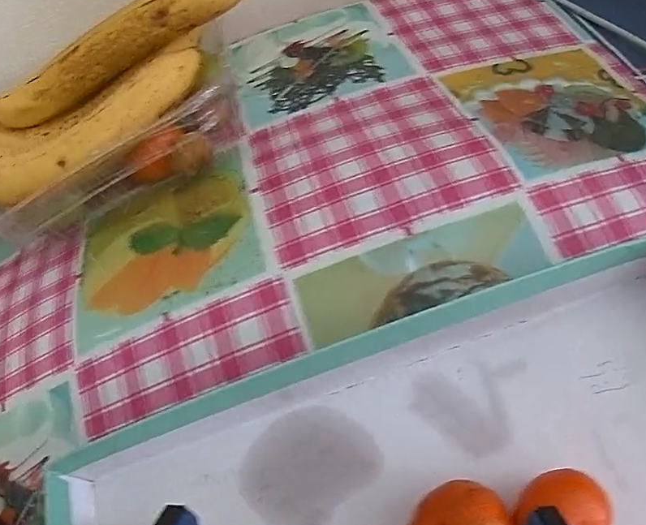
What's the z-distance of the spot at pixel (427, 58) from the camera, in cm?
approximately 31.4 centimeters
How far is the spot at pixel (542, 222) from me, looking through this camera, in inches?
approximately 8.5 inches
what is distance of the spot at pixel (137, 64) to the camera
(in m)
approximately 0.275 meters
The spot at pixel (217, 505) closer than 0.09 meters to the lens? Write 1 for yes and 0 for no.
0
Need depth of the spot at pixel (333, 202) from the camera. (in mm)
approximately 247 millimeters
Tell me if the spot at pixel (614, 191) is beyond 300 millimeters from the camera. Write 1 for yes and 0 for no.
0
